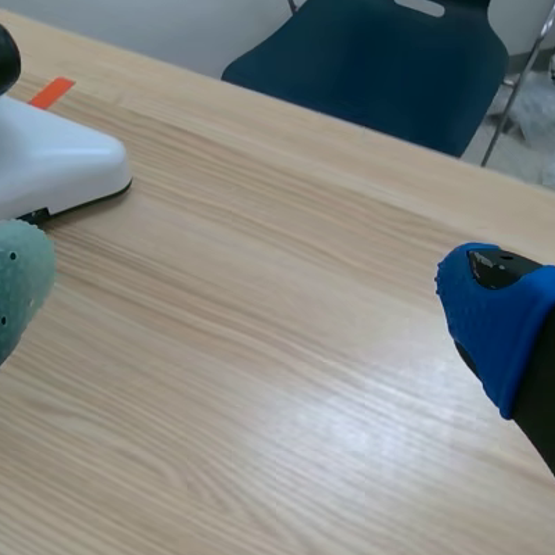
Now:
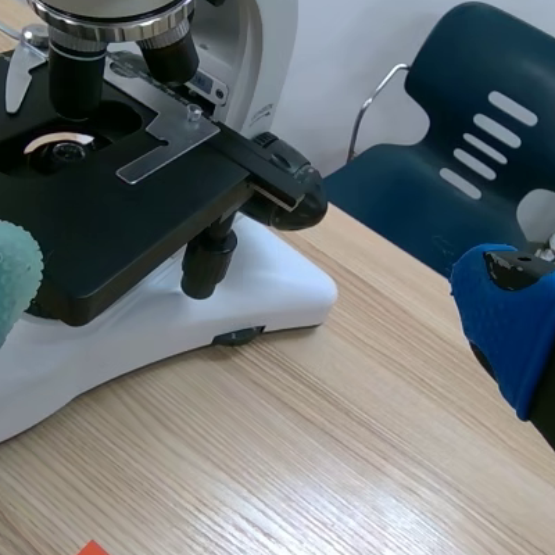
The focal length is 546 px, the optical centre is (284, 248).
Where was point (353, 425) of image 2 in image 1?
[161, 284]
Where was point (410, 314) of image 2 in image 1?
[247, 155]
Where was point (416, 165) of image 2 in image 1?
[368, 0]
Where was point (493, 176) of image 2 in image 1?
out of view
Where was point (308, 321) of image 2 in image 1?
[104, 190]
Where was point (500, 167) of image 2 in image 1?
out of view
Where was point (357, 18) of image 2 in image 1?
out of view
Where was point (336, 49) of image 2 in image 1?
out of view
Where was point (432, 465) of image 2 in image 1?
[251, 305]
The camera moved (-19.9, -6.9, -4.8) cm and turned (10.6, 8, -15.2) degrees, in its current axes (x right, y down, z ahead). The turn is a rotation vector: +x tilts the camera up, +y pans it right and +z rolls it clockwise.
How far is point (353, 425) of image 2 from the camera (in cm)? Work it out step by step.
Same point in image 1: (161, 284)
Lens distortion: small
With the camera's turn undone = (161, 284) rotated by (-10.6, -8, 15.2) degrees = (55, 344)
Disparity in x = 55 - 353 = -298 px
Pixels from centre = 55 - 284 = -229 px
Depth = (focal length * move right - pixels from centre * move ahead) / disparity = (546 * (-19.9) - (-229) * (-4.8)) / (-298) = (-10865.4 - 1099.2) / (-298) = -11964.6 / (-298) = 40.1 cm
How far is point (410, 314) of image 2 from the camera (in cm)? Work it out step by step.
Same point in image 1: (247, 155)
Lens distortion: small
With the camera's turn undone = (247, 155) rotated by (-10.6, -8, 15.2) degrees = (184, 239)
Disparity in x = 184 - 410 = -226 px
Pixels from centre = 184 - 284 = -100 px
Depth = (focal length * move right - pixels from centre * move ahead) / disparity = (546 * (-19.9) - (-100) * (-4.8)) / (-226) = (-10865.4 - 480) / (-226) = -11345.4 / (-226) = 50.2 cm
